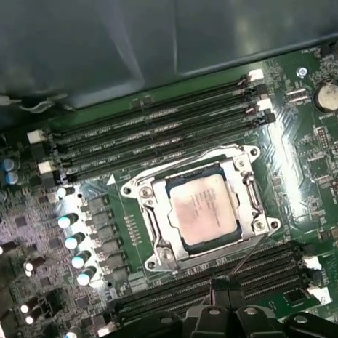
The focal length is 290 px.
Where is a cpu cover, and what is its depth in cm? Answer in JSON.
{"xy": [246, 190], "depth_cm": 20.5}
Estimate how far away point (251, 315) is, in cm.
10.9
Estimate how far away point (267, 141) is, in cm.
21.2
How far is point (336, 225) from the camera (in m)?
0.221
